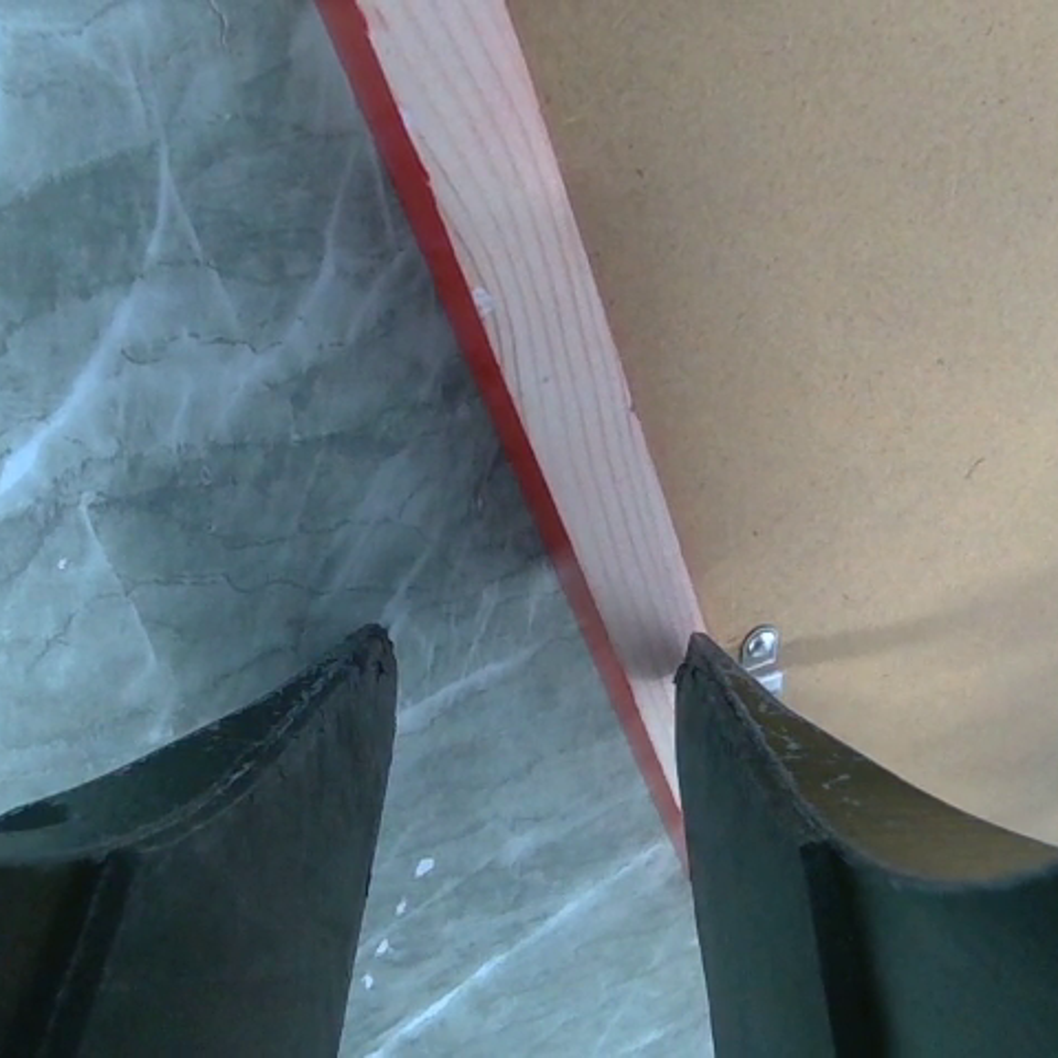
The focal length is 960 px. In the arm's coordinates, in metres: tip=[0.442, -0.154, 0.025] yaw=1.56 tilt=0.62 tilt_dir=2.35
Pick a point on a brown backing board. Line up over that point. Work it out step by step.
Brown backing board: pixel (1052, 263)
Spot straight below the gripper: (504, 610)
Error right in the image ≈ 0.095 m
Error up in the image ≈ 0.052 m
Image right, in the arm's axes = (cos(yaw), sin(yaw)) = (cos(1.56), sin(1.56)) = (0.011, 1.000)
Image up, in the arm's axes = (-sin(yaw), cos(yaw)) = (-1.000, 0.011)
Move = error right · image right + error up · image up = 0.095 · (0.011, 1.000) + 0.052 · (-1.000, 0.011) = (-0.051, 0.096) m
Goal = tip + move = (0.442, -0.154) + (-0.051, 0.096) = (0.391, -0.058) m
Length of the move = √((-0.051)² + 0.096²) = 0.109 m
Already lined up (within 0.02 m)? 0.109 ≥ 0.02, so no
